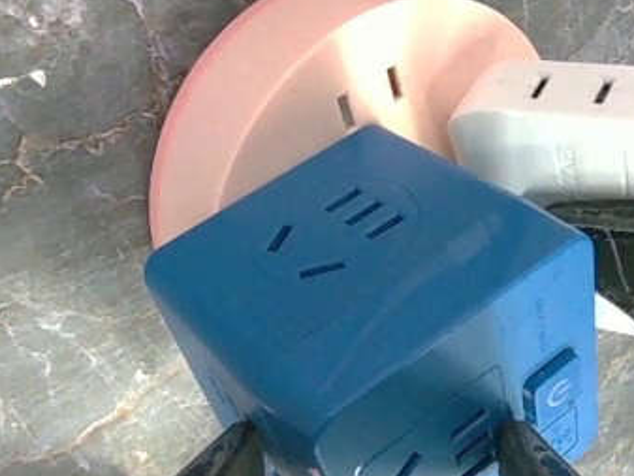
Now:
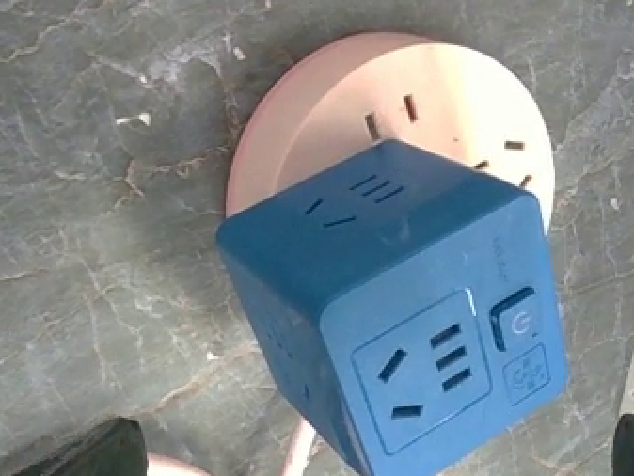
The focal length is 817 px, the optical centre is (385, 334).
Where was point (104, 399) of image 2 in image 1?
[4, 444]
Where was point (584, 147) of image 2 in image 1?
hidden
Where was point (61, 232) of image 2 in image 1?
out of view
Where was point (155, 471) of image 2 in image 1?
out of view
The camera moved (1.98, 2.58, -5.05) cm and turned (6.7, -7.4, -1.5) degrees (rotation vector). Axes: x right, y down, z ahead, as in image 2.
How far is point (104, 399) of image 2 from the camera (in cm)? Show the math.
In image 1: (4, 444)
Lens distortion: small
Without the rotation = (4, 444) rotated by (-6.7, 7.4, 1.5) degrees = (115, 527)
Disparity in y = 527 - 399 = 128 px
Pixels from centre = 527 - 334 = 193 px
Depth = (focal length * move down - pixels from centre * move ahead) / disparity = (817 * 2.58 - 193 * (-5.05)) / 128 = (2107.86 - (-974.65)) / 128 = 3082.51 / 128 = 24.1 cm
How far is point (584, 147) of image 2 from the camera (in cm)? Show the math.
In image 1: hidden, so can't triangulate
Depth: about 30.2 cm
